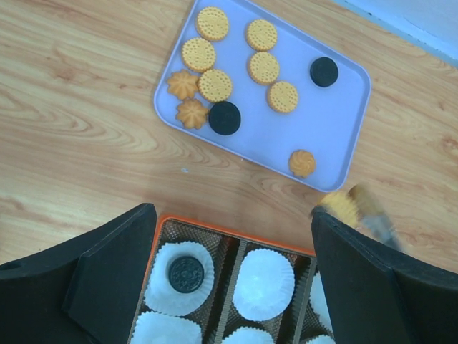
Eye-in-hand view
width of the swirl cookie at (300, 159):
1.6in
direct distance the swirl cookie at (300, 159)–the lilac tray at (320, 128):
2.5in
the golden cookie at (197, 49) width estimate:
1.8in
